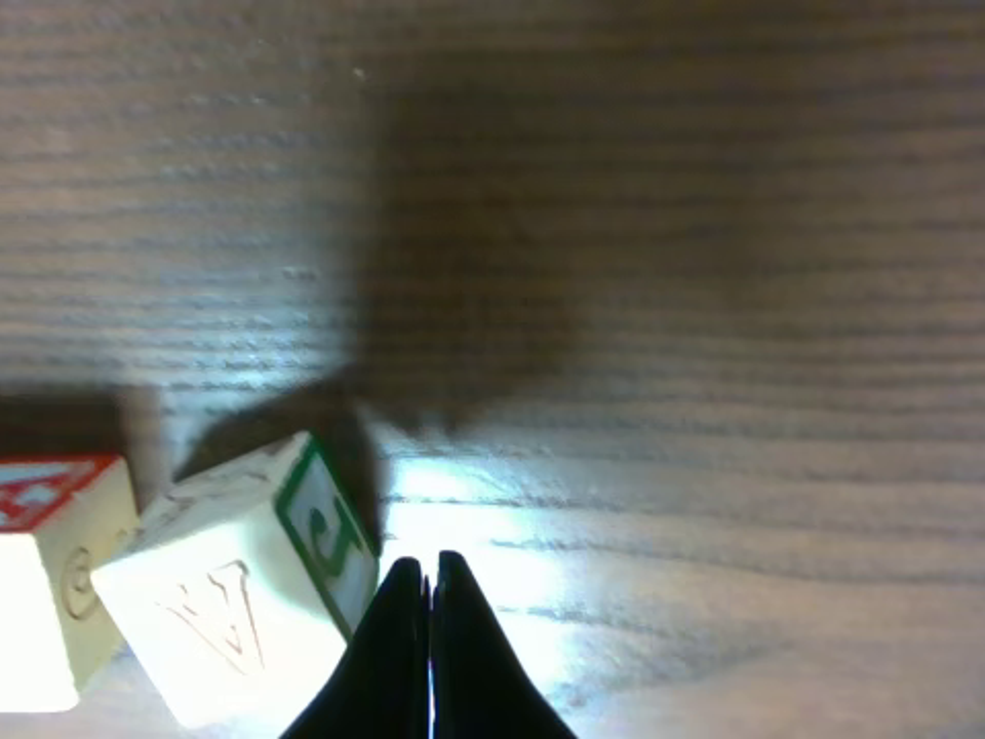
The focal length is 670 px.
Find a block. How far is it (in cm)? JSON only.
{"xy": [239, 588], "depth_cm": 9.2}
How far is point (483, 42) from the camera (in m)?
0.10
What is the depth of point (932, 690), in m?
0.13
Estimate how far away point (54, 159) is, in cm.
10.8
